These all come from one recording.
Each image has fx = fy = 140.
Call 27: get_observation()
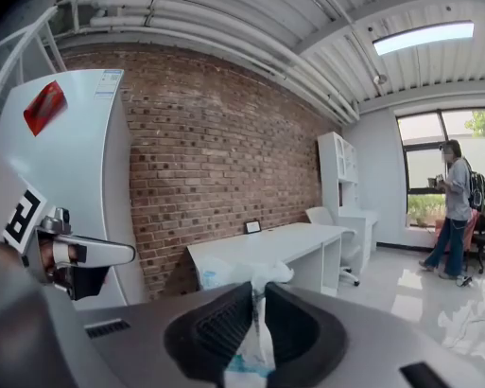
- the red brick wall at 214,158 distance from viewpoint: 115.5 centimeters.
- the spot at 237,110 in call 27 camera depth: 129.7 centimeters.
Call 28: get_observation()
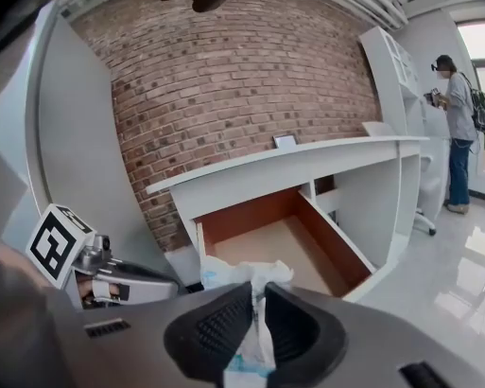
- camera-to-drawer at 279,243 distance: 37.4 centimeters.
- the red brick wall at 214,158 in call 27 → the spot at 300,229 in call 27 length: 96.8 centimeters.
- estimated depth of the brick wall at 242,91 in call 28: 77.9 centimeters.
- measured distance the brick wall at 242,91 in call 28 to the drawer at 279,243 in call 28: 85.9 centimeters.
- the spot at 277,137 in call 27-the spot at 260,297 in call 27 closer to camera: The spot at 260,297 in call 27.
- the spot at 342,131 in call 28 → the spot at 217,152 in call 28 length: 98.0 centimeters.
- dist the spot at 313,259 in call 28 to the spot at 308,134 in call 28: 87.1 centimeters.
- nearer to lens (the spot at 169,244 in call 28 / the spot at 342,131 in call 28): The spot at 169,244 in call 28.
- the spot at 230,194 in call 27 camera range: 120.5 centimeters.
